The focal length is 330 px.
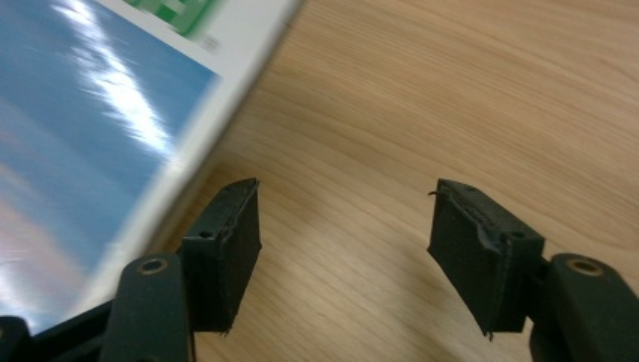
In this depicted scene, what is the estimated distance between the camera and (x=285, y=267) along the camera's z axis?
12.5cm

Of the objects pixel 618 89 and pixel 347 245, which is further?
pixel 618 89

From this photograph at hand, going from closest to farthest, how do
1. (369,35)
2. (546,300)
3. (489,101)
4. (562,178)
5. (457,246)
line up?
1. (546,300)
2. (457,246)
3. (562,178)
4. (489,101)
5. (369,35)

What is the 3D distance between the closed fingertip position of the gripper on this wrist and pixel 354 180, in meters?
0.031

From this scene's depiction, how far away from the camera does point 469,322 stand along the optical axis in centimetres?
11.1

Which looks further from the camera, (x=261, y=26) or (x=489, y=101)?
(x=489, y=101)

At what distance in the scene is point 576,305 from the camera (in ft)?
0.181

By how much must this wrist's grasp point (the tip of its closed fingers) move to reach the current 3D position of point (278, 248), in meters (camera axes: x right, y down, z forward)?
(-0.025, 0.018, 0.017)

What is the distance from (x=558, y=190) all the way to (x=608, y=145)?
0.034 m

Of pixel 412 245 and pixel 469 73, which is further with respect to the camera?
pixel 469 73

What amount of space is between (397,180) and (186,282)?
3.86 inches

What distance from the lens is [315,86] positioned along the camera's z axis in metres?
0.169

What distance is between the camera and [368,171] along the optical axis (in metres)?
0.143

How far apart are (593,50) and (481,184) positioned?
105 mm

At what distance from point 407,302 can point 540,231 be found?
0.059m

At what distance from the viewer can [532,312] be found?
70 millimetres

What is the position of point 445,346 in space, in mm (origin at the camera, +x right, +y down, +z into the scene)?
(42, 55, 108)

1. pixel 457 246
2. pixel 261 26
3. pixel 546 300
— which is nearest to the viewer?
pixel 546 300

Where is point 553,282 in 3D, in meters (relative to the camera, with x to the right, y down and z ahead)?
(0.046, 0.020, 0.064)

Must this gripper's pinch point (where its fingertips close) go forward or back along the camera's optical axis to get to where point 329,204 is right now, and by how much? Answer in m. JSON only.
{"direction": "forward", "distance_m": 0.024}

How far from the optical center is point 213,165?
0.493 feet

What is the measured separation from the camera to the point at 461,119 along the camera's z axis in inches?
5.97

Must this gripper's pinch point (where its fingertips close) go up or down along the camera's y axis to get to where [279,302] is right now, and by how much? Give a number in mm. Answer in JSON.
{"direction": "down", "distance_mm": 36}

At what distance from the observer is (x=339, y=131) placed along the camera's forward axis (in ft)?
0.505

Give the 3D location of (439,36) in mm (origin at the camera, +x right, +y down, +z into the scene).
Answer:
(67, -80, 180)

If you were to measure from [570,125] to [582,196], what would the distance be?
0.036m
